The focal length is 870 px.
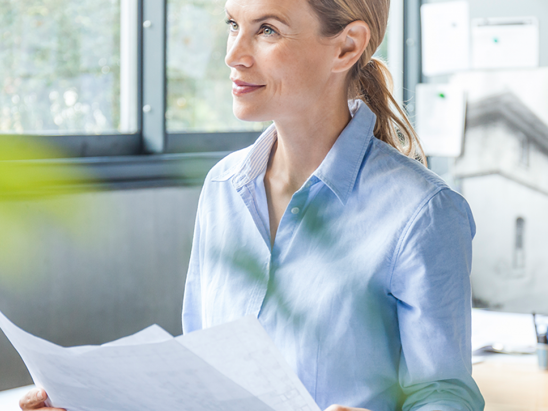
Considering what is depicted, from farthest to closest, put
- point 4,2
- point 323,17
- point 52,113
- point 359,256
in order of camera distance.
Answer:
point 52,113, point 4,2, point 323,17, point 359,256

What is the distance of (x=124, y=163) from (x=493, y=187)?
1.68 metres

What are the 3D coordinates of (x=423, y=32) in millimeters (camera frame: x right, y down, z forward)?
(615, -709, 3570)

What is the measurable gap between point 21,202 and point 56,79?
7.05 ft

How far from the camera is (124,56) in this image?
257 cm

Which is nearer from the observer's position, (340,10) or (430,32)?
(340,10)

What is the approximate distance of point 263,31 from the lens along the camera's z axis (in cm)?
87

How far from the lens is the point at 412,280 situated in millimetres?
854

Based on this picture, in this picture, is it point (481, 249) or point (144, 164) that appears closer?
point (144, 164)

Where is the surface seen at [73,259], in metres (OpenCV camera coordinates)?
(-0.48, 0.13, 2.14)

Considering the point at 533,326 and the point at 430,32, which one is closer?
the point at 533,326

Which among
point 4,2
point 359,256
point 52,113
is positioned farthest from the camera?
point 52,113

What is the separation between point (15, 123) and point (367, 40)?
149cm

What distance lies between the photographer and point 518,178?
11.1ft

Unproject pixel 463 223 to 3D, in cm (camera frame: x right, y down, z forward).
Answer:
(20, 2, 90)

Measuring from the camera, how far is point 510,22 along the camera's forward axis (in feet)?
11.0

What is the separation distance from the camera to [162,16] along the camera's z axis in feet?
8.41

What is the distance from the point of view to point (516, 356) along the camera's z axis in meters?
2.18

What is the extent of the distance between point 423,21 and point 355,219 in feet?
9.49

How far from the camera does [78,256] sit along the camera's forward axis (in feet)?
6.79

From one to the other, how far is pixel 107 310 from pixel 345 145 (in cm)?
147

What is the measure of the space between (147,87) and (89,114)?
0.73 ft

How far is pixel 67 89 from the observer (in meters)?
2.37
